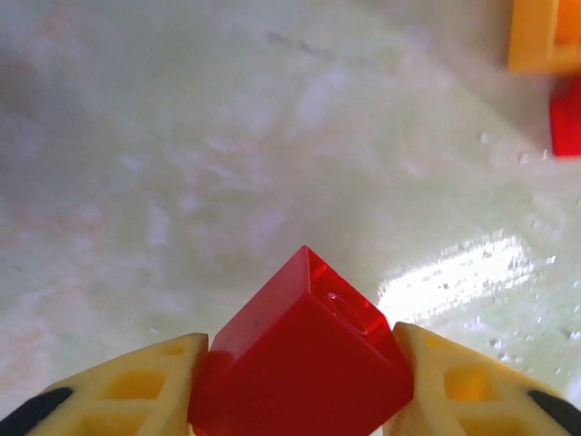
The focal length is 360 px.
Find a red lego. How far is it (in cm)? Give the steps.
Position in the image: (566, 104)
Endpoints: (565, 93), (565, 157)
Apparent size = 157 - 93 = 64 px
Physical size ≈ 2.0 cm
Depth = focal length × physical size / apparent size = 360 × 2.0 / 64 = 11.2 cm
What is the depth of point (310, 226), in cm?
12.5
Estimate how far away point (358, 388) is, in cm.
6.4
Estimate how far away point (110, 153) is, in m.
0.123
